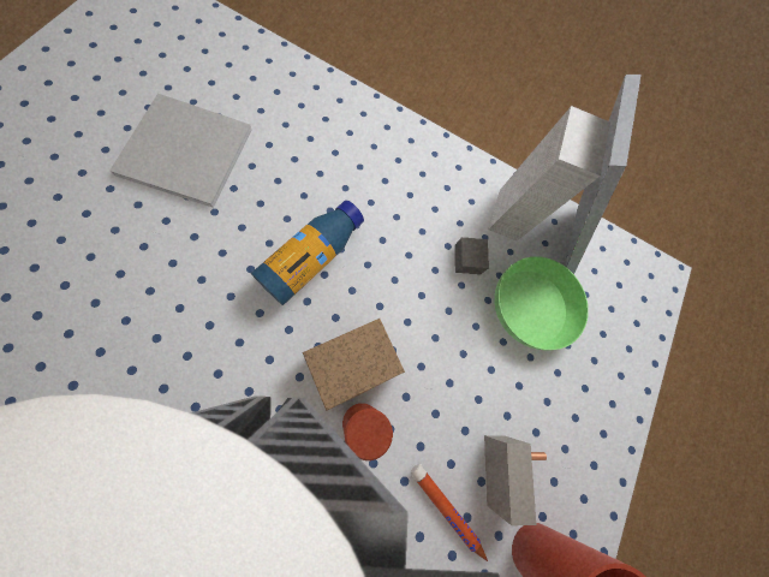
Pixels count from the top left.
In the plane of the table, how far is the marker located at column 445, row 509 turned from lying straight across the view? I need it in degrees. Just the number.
50

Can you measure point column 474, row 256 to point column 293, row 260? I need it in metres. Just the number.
0.188

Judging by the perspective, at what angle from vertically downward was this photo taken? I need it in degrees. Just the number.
17

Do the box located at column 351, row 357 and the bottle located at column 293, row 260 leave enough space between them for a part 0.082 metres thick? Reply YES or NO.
NO.

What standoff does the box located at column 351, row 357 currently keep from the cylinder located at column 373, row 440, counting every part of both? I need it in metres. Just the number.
0.009

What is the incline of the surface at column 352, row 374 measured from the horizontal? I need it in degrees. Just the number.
0

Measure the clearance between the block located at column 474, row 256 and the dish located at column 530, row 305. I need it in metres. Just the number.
0.016

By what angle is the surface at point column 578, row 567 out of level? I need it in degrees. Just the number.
84

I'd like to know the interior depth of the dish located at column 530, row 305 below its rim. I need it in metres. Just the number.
0.024

